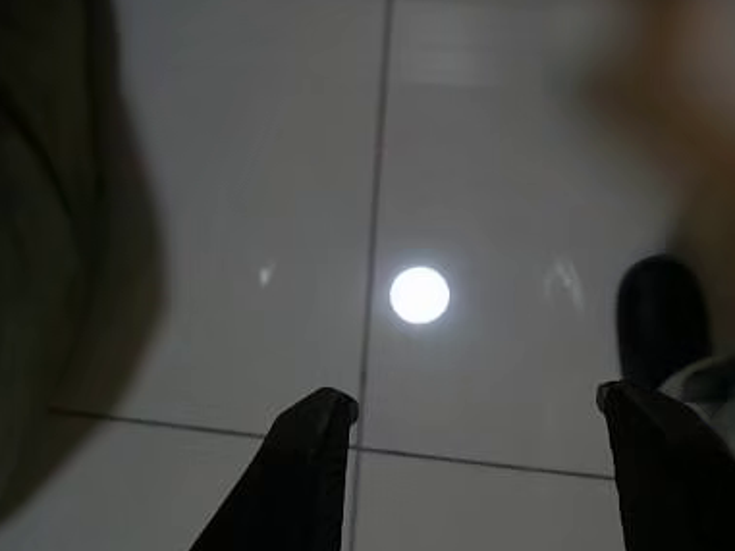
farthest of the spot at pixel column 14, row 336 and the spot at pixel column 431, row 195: The spot at pixel column 431, row 195
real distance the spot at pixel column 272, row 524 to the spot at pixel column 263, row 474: 8 mm
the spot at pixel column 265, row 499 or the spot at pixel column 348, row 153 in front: The spot at pixel column 265, row 499
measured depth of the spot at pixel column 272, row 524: 76 mm
